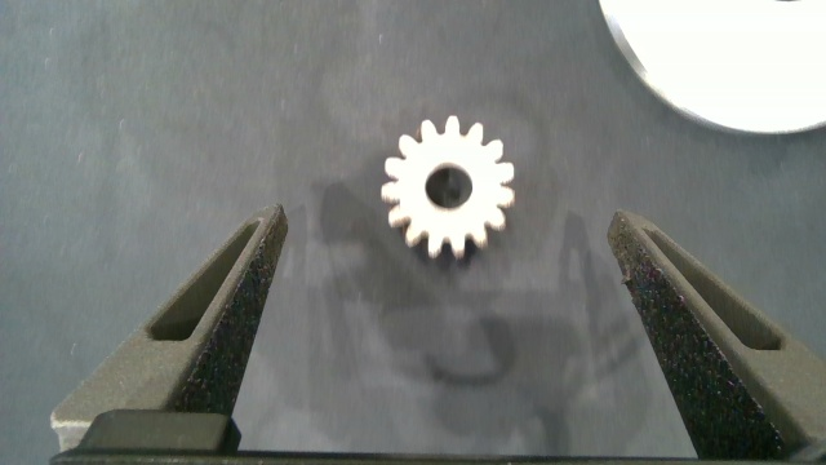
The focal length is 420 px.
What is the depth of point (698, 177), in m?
0.16
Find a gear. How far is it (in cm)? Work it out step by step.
Location: (452, 155)
Endpoints: (382, 187), (506, 187)
Apparent span = 506 - 382 = 124 px
Real span ≈ 4.1 cm
Depth = focal length × real span / apparent span = 420 × 4.1 / 124 = 13.9 cm
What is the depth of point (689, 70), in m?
0.15
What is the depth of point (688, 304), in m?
0.09
